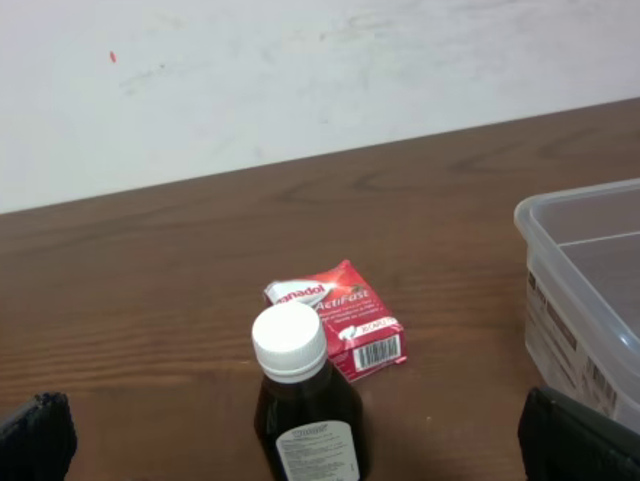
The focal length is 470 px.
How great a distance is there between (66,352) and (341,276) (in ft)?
0.76

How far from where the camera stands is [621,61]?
1.883 feet

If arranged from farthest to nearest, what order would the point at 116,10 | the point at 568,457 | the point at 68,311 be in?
1. the point at 116,10
2. the point at 68,311
3. the point at 568,457

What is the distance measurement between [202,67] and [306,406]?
17.92 inches

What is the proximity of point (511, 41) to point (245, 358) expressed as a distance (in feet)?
1.53

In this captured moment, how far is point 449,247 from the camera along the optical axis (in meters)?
0.41

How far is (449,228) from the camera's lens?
434 millimetres

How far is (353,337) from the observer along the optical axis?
29.3 cm

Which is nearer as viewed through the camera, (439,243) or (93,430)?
(93,430)

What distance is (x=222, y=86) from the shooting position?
1.825ft

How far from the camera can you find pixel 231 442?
10.98 inches

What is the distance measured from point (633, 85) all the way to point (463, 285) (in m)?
0.41

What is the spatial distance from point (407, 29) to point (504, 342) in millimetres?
375

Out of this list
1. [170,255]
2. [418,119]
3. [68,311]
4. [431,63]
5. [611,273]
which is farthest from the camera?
[418,119]

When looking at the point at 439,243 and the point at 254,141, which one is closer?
the point at 439,243

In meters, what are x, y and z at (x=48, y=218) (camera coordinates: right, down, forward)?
(-0.357, -0.029, 0.592)

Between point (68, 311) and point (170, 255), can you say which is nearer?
point (68, 311)

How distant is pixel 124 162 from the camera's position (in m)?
0.60

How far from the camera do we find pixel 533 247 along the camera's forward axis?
0.24 metres

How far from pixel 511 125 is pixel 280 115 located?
0.28 meters

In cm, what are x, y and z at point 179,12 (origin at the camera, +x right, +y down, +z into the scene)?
(-15.6, -25.1, 51.0)

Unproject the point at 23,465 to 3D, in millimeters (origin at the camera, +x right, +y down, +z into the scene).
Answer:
(-50, 38, 75)

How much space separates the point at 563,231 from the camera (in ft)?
0.89
